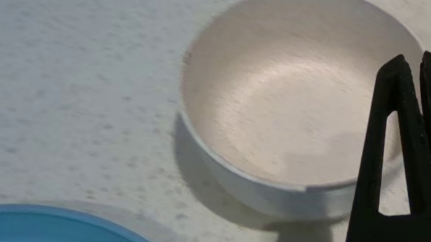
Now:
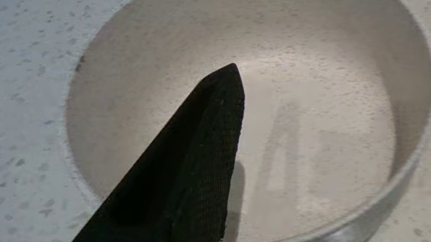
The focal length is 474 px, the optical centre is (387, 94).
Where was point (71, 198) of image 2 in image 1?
[149, 156]
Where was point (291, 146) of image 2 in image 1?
[317, 132]
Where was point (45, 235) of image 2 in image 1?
[132, 181]
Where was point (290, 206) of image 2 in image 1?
[316, 175]
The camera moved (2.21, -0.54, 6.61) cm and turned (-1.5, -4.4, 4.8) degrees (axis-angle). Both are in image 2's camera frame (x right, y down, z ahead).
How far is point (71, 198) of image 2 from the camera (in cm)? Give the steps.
Same point in image 1: (149, 156)
Lens distortion: small
Without the rotation = (149, 156) rotated by (1.5, 4.4, -4.8) degrees = (199, 159)
Parallax in x = 199 − 71 = 128 px
Pixels from centre = 199 − 387 = -188 px
Depth = (focal length × move right − pixels from centre × move ahead) ÷ parallax = (474 × 2.21 − (-188) × 6.61) ÷ 128 = (1047.54 − (-1242.68)) ÷ 128 = 2290.22 ÷ 128 = 17.9 cm
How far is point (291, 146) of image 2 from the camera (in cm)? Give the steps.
Same point in image 1: (317, 132)
Lens distortion: small
Without the rotation = (317, 132) rotated by (1.5, 4.4, -4.8) degrees = (357, 123)
Parallax in x = 357 − 291 = 66 px
Pixels from centre = 357 − 387 = -30 px
Depth = (focal length × move right − pixels from centre × move ahead) ÷ parallax = (474 × 2.21 − (-30) × 6.61) ÷ 66 = (1047.54 − (-198.3)) ÷ 66 = 1245.84 ÷ 66 = 18.9 cm
